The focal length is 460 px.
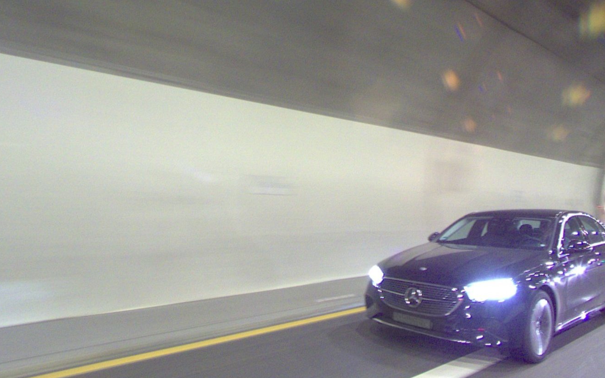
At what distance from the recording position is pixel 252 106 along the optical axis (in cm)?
741

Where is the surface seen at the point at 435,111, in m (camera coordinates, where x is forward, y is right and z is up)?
(10.60, 3.03, 1.72)

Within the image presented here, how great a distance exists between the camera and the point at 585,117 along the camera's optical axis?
52.6 feet

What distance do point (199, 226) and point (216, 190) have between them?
2.13 ft

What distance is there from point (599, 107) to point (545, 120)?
331cm

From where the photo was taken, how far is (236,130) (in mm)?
7335

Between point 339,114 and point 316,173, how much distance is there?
1176 mm

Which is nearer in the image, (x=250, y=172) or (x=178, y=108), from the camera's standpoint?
(x=178, y=108)

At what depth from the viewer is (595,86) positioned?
14.7 metres

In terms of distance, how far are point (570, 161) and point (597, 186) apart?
370 cm

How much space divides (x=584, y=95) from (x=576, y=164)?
12.1 ft

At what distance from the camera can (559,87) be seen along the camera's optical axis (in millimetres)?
13477

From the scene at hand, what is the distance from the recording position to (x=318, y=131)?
334 inches

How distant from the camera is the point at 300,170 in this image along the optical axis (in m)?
8.31

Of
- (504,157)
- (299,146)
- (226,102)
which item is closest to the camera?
(226,102)

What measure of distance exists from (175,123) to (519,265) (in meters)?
4.79

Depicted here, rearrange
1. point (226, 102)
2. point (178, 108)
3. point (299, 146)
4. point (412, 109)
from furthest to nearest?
point (412, 109)
point (299, 146)
point (226, 102)
point (178, 108)

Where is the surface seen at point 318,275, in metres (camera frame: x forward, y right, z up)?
(8.14, 0.28, -1.49)

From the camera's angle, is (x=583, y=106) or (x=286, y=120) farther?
(x=583, y=106)

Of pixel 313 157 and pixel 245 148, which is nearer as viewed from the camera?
pixel 245 148

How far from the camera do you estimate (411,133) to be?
10.3 m

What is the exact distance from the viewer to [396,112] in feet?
32.2

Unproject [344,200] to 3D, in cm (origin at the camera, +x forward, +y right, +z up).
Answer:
(908, 83, -22)
